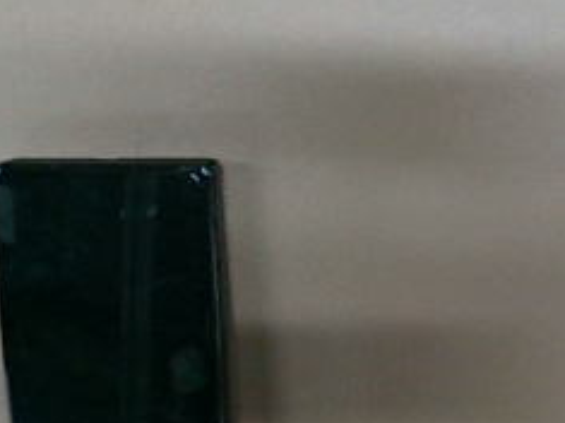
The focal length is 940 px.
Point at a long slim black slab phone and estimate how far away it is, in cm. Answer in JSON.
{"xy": [109, 248], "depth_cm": 28.0}
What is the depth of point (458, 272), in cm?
27.7
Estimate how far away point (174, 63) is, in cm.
27.4
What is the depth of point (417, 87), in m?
0.266
